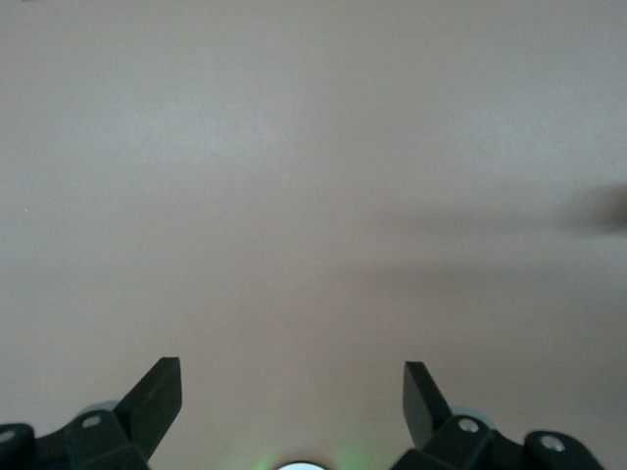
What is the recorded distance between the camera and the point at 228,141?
0.598 meters

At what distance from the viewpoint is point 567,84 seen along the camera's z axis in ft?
1.892

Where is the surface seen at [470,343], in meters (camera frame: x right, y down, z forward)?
(0.268, 0.181, 0.657)

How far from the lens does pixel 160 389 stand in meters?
0.130

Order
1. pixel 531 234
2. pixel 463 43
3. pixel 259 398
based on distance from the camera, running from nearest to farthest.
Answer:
pixel 463 43 < pixel 531 234 < pixel 259 398

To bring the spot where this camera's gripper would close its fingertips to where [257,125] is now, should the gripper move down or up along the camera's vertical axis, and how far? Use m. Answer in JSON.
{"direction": "up", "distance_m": 0.240}

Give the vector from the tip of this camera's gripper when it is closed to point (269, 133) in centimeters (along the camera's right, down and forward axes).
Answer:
(-6.3, -22.8, 43.1)

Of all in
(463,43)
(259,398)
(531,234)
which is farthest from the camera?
(259,398)

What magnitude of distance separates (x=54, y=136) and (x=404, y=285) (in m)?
0.615

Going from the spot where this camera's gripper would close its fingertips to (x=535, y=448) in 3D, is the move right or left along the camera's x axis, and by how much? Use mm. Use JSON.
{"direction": "right", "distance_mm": 65}

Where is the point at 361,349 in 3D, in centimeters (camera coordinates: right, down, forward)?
(7.7, 19.1, 66.0)

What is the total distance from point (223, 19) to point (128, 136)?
233 millimetres

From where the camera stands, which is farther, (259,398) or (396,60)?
(259,398)

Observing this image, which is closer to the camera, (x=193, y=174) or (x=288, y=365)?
(x=193, y=174)

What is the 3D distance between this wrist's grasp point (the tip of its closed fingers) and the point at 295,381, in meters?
0.544

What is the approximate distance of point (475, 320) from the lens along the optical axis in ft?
2.130

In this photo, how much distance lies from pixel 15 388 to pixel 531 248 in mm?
936

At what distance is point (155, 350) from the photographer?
2.179 feet

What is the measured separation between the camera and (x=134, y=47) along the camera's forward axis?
1.878 feet

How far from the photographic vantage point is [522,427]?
68.5cm

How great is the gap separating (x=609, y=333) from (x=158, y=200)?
31.45 inches

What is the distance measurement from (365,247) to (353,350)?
18.4 cm

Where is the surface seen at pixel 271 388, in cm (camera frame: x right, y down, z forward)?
(-8.0, 26.6, 67.6)

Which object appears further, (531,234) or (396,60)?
(531,234)

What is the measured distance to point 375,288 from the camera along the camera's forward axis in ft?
2.101

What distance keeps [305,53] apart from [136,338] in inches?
21.69

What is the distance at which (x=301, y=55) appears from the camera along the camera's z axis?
0.573m
